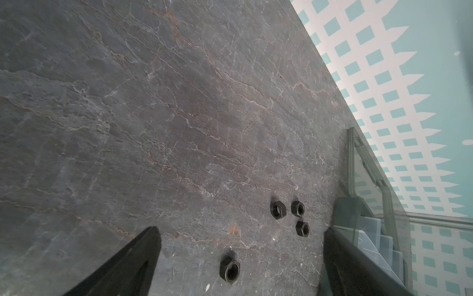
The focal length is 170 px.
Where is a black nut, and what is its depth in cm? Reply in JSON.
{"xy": [229, 265], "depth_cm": 18.5}
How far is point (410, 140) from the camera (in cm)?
51.8
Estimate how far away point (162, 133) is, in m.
0.17
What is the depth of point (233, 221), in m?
0.21
